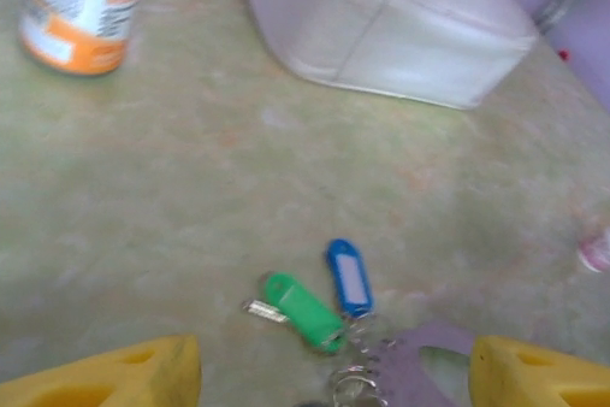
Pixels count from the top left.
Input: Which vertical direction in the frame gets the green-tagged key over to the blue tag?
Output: Up.
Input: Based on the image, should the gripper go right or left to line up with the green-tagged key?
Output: Left.
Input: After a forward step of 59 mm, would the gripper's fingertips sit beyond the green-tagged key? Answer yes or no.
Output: No.
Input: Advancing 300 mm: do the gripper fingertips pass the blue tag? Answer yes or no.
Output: Yes.
